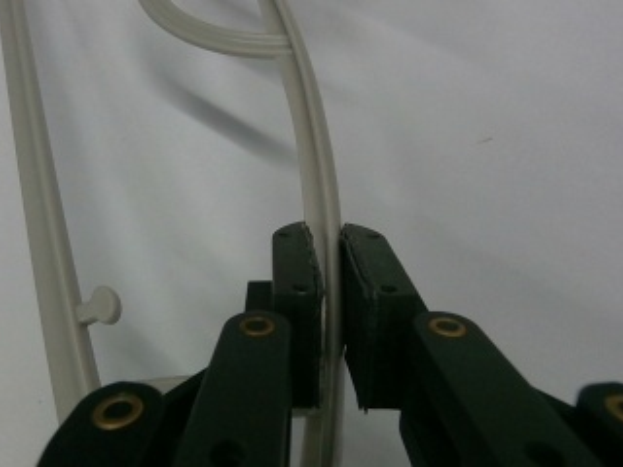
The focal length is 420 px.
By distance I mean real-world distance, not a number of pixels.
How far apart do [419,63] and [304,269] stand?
0.439 ft

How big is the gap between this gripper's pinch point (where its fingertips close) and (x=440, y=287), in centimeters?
5.4

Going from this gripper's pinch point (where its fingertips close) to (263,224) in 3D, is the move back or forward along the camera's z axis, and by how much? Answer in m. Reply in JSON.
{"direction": "forward", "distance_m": 0.043}

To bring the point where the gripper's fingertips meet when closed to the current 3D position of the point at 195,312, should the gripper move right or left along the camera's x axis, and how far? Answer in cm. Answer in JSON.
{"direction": "left", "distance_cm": 4.2}

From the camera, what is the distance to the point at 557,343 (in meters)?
0.137

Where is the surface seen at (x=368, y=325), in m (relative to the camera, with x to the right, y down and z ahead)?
(0.010, 0.017, 0.076)

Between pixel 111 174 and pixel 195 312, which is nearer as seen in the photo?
pixel 195 312

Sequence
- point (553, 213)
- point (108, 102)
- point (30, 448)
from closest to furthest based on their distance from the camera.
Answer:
point (30, 448) < point (553, 213) < point (108, 102)

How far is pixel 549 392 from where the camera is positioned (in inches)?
5.18

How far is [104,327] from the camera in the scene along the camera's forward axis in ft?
0.471

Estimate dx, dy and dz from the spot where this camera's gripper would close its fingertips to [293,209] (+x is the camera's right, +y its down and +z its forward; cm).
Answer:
(-0.9, -1.5, 4.5)

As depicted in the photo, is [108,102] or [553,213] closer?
[553,213]

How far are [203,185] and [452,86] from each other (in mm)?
108

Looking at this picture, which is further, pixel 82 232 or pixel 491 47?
pixel 491 47

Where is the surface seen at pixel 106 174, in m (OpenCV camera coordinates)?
(-0.083, -0.024, 0.166)

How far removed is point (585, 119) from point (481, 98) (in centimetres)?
3.8

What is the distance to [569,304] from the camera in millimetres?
141

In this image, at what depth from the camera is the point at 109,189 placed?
16.4 cm

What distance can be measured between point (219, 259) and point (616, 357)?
13.1 cm

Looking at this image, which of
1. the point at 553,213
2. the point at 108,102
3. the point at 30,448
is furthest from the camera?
the point at 108,102

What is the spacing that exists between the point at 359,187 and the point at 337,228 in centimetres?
6.4

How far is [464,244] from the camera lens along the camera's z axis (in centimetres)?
15.0

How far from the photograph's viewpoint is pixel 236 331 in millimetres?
68

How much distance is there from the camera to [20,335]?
143 millimetres

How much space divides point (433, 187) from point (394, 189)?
0.047ft

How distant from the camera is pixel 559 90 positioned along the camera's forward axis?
0.172m

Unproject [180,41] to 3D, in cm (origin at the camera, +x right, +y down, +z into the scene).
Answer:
(-6.1, -8.8, 19.1)
